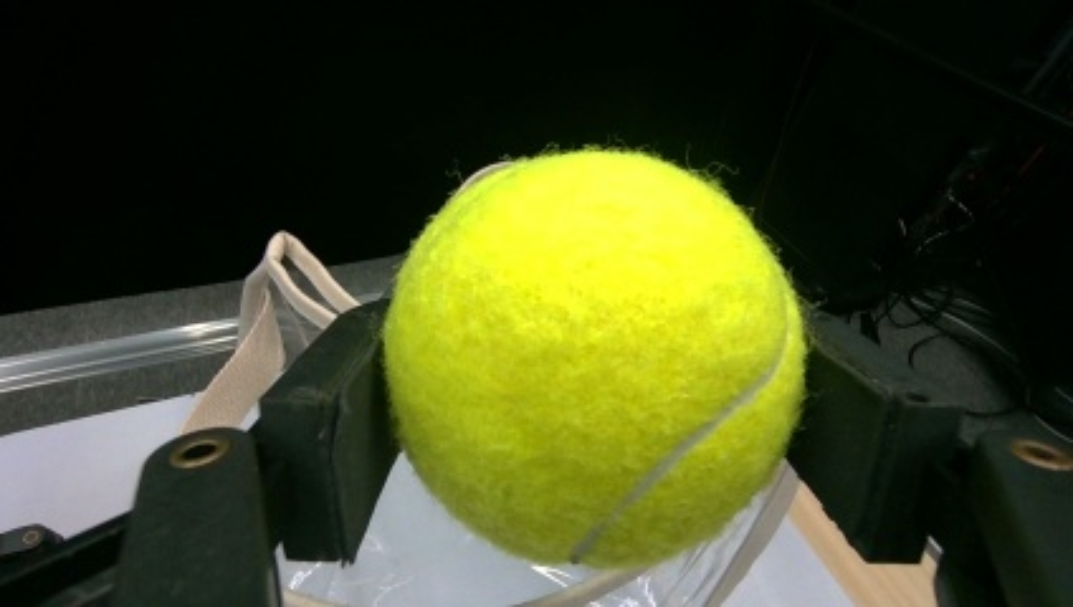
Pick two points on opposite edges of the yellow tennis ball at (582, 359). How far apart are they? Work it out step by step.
True size ≈ 6.0 cm
Endpoints: (385, 359), (803, 359)
Size in pixels = 803 − 385 = 418 px
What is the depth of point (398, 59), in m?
1.008
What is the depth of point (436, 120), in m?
1.121
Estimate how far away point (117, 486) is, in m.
0.352
